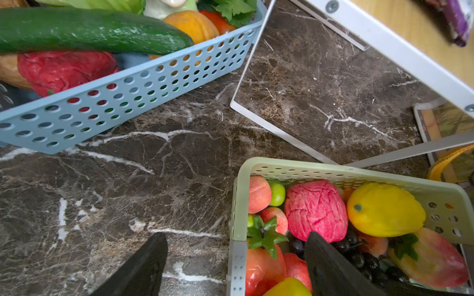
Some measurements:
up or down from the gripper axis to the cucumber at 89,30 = up
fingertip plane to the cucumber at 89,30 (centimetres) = 10
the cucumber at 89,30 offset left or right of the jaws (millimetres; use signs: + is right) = -115
